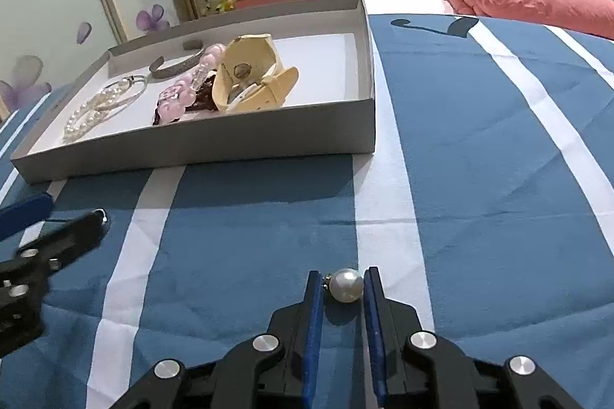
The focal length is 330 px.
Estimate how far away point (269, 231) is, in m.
0.150
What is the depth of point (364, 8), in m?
0.252
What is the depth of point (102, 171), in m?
0.188
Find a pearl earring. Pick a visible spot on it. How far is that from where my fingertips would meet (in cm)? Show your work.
Where the fingertips would meet: pixel (346, 288), depth ≈ 12.9 cm
Pearl earring: pixel (346, 286), depth ≈ 12.0 cm
Ahead = object depth - fingertip depth = 12.0 - 12.9 = -0.9 cm
Right of the fingertips ≈ 0.0 cm
Down from the fingertips ≈ -0.3 cm
Straight-line distance = √(ahead² + right² + down²) = √((-0.9)² + 0.0² + (-0.3)²) = 0.9 cm
